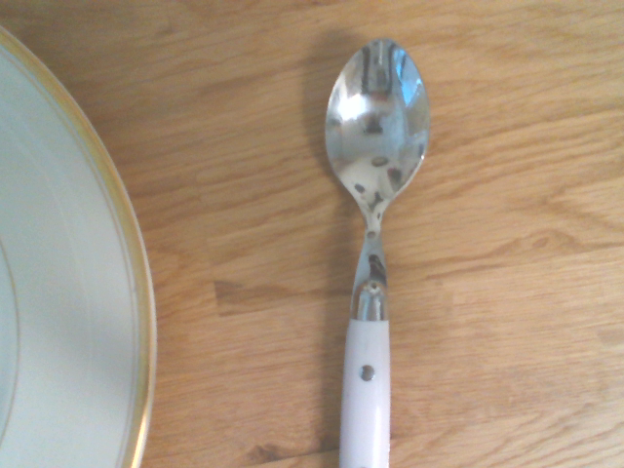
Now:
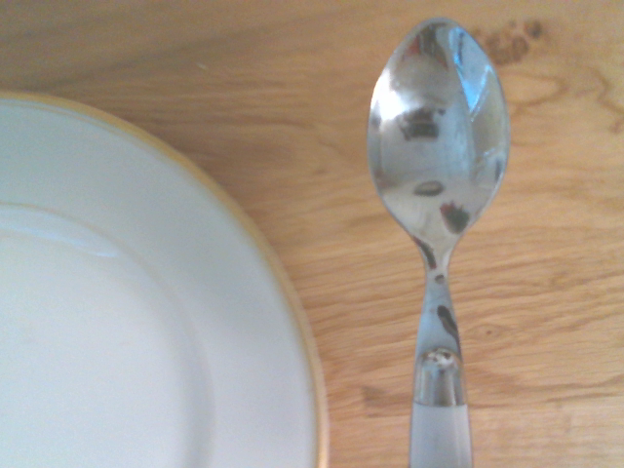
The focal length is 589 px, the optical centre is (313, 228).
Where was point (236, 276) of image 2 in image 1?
[52, 159]
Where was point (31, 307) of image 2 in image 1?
out of view
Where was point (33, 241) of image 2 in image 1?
out of view
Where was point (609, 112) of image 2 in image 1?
out of view
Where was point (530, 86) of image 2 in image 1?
out of view
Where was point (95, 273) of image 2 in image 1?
out of view
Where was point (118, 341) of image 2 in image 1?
out of view
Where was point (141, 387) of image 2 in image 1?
out of view
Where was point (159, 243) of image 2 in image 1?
out of view
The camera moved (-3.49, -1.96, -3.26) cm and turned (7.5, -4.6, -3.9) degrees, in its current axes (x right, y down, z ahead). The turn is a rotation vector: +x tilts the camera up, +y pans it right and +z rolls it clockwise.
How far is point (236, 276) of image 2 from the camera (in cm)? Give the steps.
Same point in image 1: (52, 159)
Lens distortion: small
Without the rotation = (52, 159) rotated by (-7.5, 4.6, 3.9) degrees = (111, 222)
Parallax in x = 111 - 236 = -125 px
Pixels from centre = 111 - 313 = -202 px
Depth = (focal length * move right - pixels from centre * move ahead) / parallax = (589 * (-3.49) - (-202) * (-3.26)) / (-125) = (-2055.61 - 658.52) / (-125) = -2714.13 / (-125) = 21.7 cm
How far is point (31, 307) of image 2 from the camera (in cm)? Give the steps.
Same point in image 1: out of view, so can't triangulate
Depth ~ 24.5 cm
